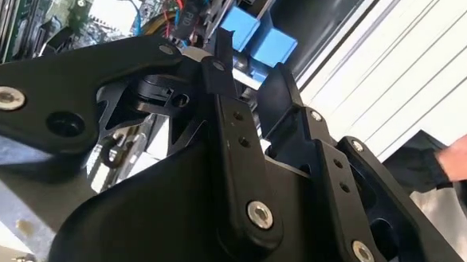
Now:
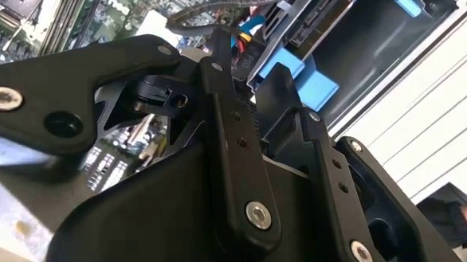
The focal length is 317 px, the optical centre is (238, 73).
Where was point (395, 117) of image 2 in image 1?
[365, 71]
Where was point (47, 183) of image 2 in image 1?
on the gripper
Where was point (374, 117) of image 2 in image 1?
[344, 74]
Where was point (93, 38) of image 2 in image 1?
[45, 18]
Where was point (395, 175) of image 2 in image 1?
[369, 128]
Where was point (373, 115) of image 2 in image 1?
[343, 71]
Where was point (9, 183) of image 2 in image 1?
on the gripper
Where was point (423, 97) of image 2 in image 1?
[391, 49]
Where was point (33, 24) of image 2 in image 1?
out of view
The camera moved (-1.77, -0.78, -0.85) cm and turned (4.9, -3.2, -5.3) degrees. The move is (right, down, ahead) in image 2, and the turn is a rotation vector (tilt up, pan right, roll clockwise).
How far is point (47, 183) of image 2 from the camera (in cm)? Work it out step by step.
Match in image 1: it moves with the camera, so can't triangulate
Depth by eye: about 6.6 cm
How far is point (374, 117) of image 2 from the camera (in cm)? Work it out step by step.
Match in image 1: (344, 74)
Lens distortion: small
Corrected for the turn = (344, 74) rotated by (-4.9, 3.2, 5.3) degrees = (363, 112)
Shift in x = 363 - 374 = -11 px
Pixels from centre = 363 - 238 = 125 px
Depth = (focal length * move right - pixels from centre * move ahead) / shift = (317 * (-1.77) - 125 * (-0.85)) / (-11) = (-561.09 - (-106.25)) / (-11) = -454.84 / (-11) = 41.3 cm
